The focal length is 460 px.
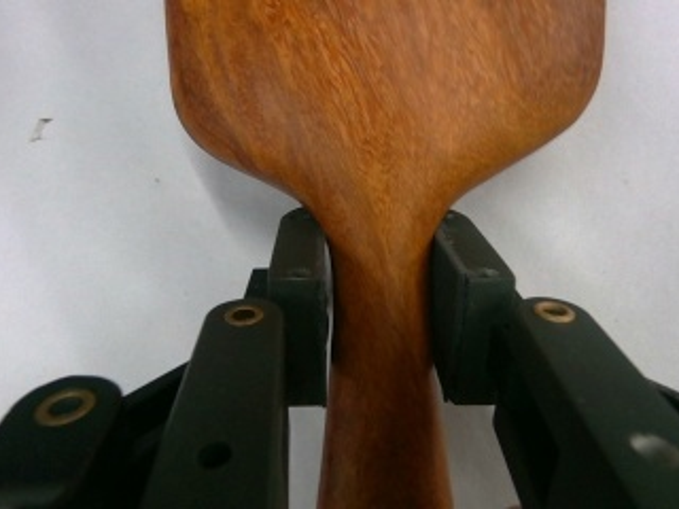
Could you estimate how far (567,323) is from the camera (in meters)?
0.07

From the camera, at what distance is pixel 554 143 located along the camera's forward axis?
114 mm

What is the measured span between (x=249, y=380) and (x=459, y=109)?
2.27 inches

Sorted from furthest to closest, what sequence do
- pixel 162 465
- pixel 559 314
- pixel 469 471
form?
pixel 469 471
pixel 559 314
pixel 162 465

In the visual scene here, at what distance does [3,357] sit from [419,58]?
12.4 cm

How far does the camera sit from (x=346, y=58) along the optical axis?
0.261 feet

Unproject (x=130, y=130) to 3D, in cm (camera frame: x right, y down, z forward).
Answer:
(-5.7, -3.4, 12.5)

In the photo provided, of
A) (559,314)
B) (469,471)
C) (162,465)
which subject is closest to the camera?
(162,465)

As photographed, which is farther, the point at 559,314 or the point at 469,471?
the point at 469,471

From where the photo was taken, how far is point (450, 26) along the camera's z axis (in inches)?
3.11

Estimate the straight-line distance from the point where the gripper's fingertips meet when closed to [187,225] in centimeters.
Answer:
5.0

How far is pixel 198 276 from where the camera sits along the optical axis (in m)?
0.12

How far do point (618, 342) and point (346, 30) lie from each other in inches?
3.55

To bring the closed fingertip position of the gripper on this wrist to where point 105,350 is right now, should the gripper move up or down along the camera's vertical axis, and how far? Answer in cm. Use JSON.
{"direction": "down", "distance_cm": 1.8}

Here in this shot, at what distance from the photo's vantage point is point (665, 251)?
0.11 metres

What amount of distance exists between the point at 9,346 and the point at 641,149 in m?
0.17

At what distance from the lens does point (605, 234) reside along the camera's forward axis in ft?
0.36

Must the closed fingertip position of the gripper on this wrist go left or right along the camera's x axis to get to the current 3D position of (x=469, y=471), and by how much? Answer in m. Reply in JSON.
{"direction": "right", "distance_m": 0.021}

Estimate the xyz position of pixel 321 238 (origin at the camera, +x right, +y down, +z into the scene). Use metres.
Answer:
(-0.003, -0.003, 0.085)

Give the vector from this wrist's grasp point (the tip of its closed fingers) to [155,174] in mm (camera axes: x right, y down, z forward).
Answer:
(-57, -28, 10)

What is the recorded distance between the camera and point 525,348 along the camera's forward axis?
66 millimetres

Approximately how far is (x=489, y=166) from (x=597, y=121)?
49 mm

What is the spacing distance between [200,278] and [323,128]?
0.183ft

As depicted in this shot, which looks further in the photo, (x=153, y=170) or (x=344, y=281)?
(x=153, y=170)

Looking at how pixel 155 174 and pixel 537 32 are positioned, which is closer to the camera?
pixel 537 32

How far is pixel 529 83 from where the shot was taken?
8.1 centimetres

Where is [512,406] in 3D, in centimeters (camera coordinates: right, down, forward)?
(2.7, 2.3, 7.1)
